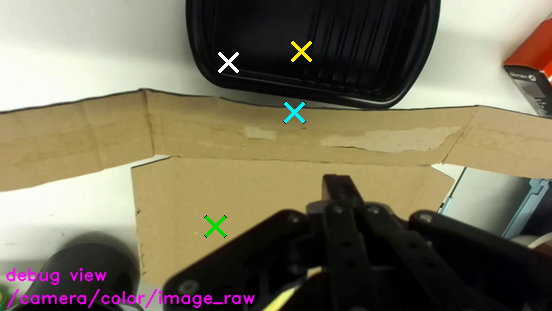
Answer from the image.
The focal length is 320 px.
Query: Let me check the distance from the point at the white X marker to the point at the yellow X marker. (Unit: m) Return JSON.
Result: {"estimate_m": 0.080}
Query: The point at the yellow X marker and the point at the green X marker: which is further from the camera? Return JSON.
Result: {"estimate": "point at the yellow X marker"}
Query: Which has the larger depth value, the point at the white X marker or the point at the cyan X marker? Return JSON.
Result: {"estimate": "point at the white X marker"}
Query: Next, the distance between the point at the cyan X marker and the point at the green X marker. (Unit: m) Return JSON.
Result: {"estimate_m": 0.127}
